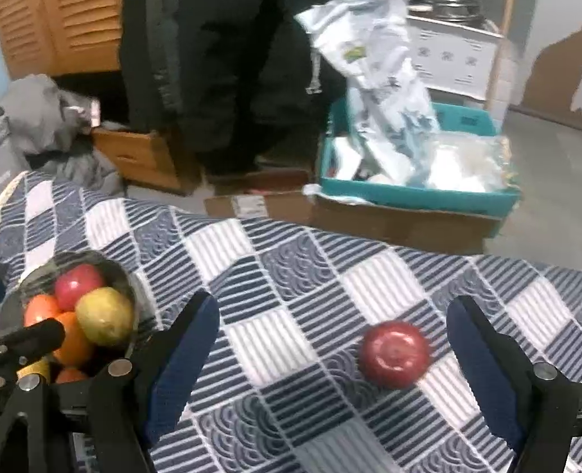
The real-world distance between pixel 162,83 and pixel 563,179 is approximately 1.400 m.
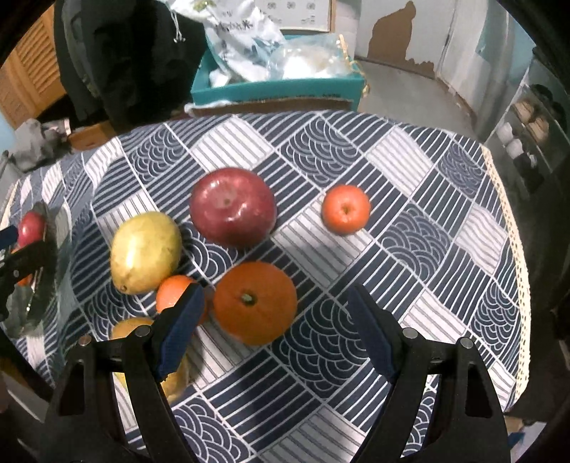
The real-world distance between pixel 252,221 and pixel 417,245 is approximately 0.170 m.
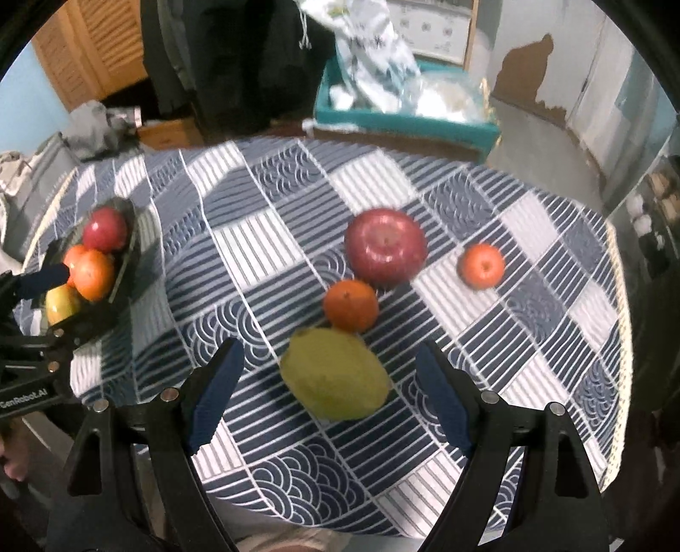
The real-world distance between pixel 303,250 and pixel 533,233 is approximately 0.282 m.
